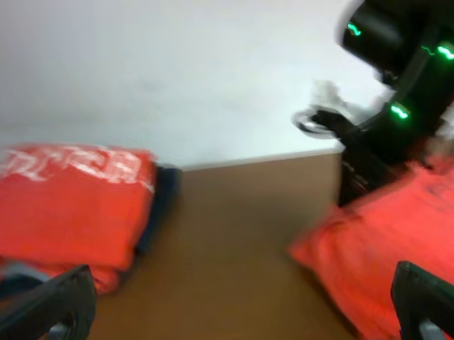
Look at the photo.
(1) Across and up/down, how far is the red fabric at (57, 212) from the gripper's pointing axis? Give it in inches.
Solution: Left: 8.2 inches, then down: 4.6 inches
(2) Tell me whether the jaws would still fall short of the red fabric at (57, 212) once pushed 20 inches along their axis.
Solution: No
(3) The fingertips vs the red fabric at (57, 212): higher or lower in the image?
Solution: Lower
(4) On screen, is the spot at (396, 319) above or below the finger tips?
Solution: Below
